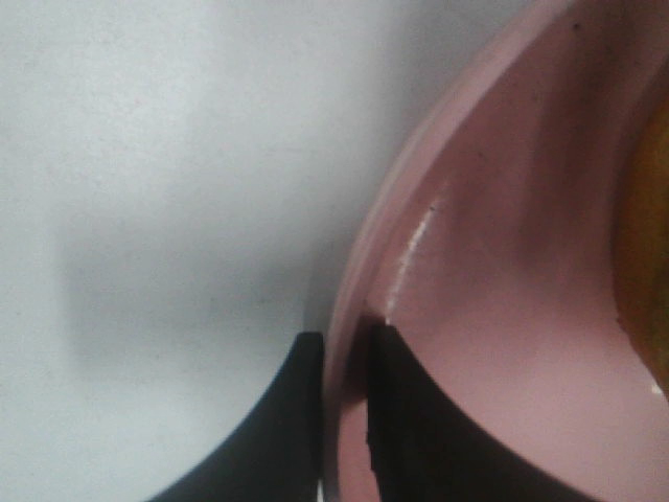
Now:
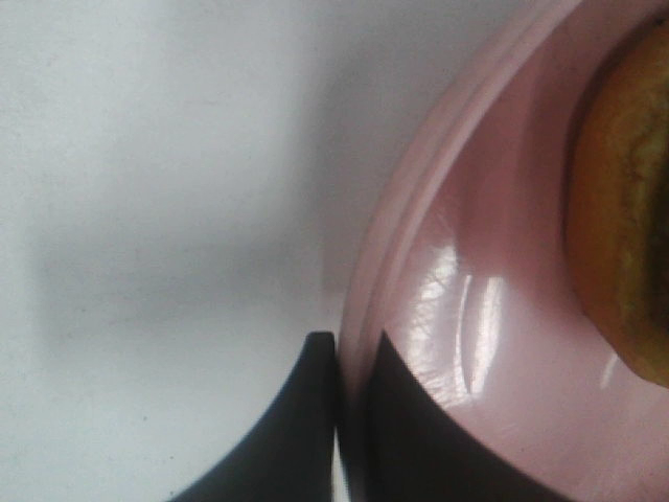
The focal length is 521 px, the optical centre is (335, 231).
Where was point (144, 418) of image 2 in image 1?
hidden
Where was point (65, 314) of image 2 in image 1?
[126, 368]
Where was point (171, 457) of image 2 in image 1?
out of view
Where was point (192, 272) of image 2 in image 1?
[260, 331]
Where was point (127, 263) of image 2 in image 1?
[190, 319]
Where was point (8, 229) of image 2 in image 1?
[69, 282]
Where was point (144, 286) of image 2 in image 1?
[209, 343]
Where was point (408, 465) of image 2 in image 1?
on the gripper
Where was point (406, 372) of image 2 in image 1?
on the gripper
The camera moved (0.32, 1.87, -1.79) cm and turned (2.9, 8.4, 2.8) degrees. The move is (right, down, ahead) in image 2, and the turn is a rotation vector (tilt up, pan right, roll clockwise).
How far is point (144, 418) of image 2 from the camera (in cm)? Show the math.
Match in image 1: hidden, so can't triangulate
Estimated depth ≈ 13.8 cm
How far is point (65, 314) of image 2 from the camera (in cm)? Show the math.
Match in image 1: (126, 368)
Lens distortion: small
Without the rotation = (126, 368) rotated by (-2.9, -8.4, -2.8) degrees = (35, 421)
Disparity in y = 421 − 314 = 107 px
Pixels from centre = 421 − 231 = 190 px
Depth = (focal length × move down − pixels from centre × move ahead) / disparity = (521 × 1.87 − 190 × (-1.79)) / 107 = (974.27 − (-340.1)) / 107 = 1314.37 / 107 = 12.3 cm
